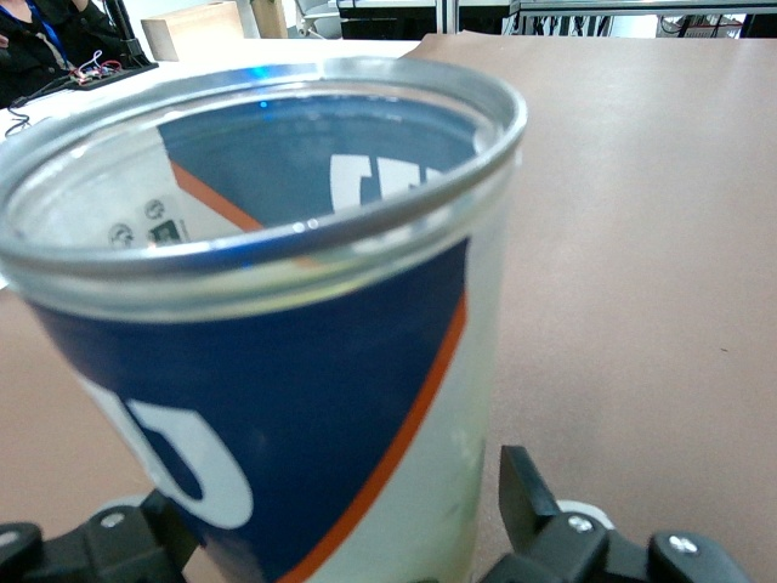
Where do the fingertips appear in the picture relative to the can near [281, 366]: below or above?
Below

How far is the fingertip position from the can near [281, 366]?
About 3.7 in

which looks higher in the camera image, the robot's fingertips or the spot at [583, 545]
The robot's fingertips

